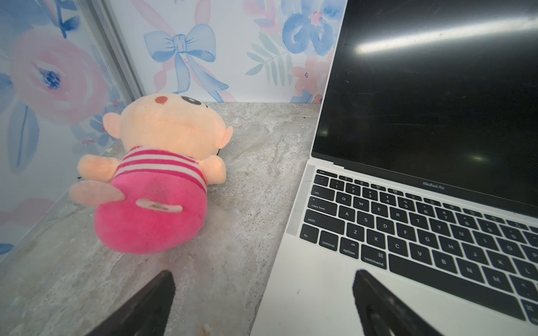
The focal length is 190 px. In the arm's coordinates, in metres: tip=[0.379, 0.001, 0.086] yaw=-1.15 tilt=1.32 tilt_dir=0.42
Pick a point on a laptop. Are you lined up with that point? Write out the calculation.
Laptop: pixel (415, 204)
Going straight down, the gripper lands at: (266, 317)
Error right in the picture ~ 0.170 m
Error up in the picture ~ 0.097 m
Picture right, in the arm's axes = (cos(yaw), sin(yaw)) = (cos(-1.15), sin(-1.15)) = (0.408, -0.913)
Picture up, in the arm's axes = (-sin(yaw), cos(yaw)) = (0.913, 0.408)
Move = error right * picture right + error up * picture up = 0.170 * (0.408, -0.913) + 0.097 * (0.913, 0.408) = (0.158, -0.116) m
Goal = tip + move = (0.379, 0.001) + (0.158, -0.116) = (0.537, -0.115) m
Distance to move = sqrt(0.158**2 + (-0.116)**2) = 0.196 m
Lined up (within 0.02 m)? 0.196 >= 0.02, so no
